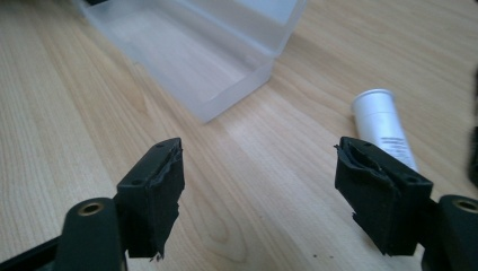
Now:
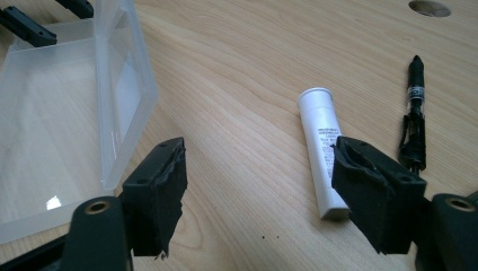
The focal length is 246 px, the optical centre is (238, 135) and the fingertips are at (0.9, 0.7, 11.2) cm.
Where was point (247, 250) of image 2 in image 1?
[296, 268]
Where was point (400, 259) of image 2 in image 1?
out of view
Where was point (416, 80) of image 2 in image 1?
out of view
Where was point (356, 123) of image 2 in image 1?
[417, 132]
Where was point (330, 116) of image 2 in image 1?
[395, 124]
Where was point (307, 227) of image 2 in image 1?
[363, 248]
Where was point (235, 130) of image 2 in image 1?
[280, 130]
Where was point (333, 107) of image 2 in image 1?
[396, 113]
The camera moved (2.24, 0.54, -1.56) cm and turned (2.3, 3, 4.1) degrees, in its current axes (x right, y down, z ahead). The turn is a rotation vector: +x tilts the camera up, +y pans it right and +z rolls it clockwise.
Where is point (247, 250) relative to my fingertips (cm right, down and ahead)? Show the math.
Match in image 1: (296, 268)
Lens distortion: small
Without the rotation = (296, 268) rotated by (-2.3, -3, -4.1) degrees = (293, 275)
Disparity in x = 293 - 247 = 46 px
Pixels from centre = 293 - 238 = 55 px
Depth = (focal length × move right - pixels from centre × move ahead) / disparity = (246 × 2.24 - 55 × (-1.56)) / 46 = (551.04 - (-85.8)) / 46 = 636.84 / 46 = 13.8 cm
Right of the camera = (x - centre x) × depth / focal length = (247 - 238) × 13.8 / 246 = 0.5 cm
Down from the camera = (y - centre y) × depth / focal length = (250 - 135) × 13.8 / 246 = 6.5 cm
From the fingertips = (right, down, depth) - fingertips = (0.5, 6.5, 13.8) - (0.9, 0.7, 11.2) = (-0.4, 5.8, 2.6) cm
If I closed now, would that point be between the fingertips? no
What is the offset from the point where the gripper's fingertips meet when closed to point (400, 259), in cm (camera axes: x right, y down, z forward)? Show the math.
Match in image 1: out of view, so can't triangulate
Depth ≈ 12.0 cm
Right of the camera = (x - centre x) × depth / focal length = (400 - 238) × 12.0 / 246 = 7.9 cm
Down from the camera = (y - centre y) × depth / focal length = (259 - 135) × 12.0 / 246 = 6.0 cm
From the fingertips = (right, down, depth) - fingertips = (7.9, 6.0, 12.0) - (0.9, 0.7, 11.2) = (7.0, 5.3, 0.8) cm
If I closed now, would that point be between the fingertips? no
